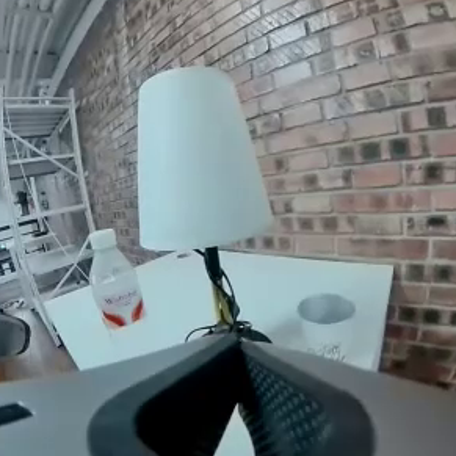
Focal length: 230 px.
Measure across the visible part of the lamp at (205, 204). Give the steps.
Physical size ≈ 13.0 cm
Endpoints: (140, 204), (268, 204)
Size in pixels = 268 − 140 = 128 px
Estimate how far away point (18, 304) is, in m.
2.398
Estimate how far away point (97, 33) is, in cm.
125.5
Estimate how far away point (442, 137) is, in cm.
39.7
